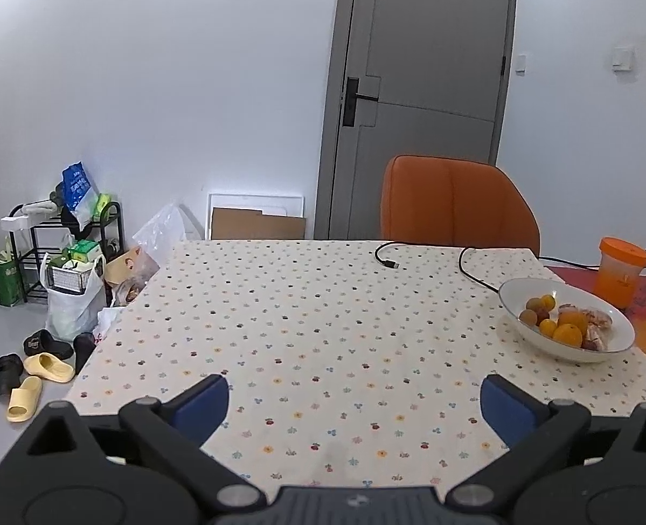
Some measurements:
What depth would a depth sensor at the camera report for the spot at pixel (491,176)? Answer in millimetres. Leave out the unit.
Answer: 963
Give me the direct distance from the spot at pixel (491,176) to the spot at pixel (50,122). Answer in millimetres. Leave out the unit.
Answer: 2091
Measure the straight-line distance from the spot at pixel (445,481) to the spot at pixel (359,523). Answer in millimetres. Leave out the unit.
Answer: 261
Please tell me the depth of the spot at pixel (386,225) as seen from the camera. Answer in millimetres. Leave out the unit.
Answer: 813
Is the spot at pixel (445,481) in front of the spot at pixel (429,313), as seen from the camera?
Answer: yes
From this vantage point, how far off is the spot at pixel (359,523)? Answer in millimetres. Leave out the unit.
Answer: 51
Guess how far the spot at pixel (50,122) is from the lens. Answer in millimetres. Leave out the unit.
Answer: 1673
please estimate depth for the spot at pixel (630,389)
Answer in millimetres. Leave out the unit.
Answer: 362
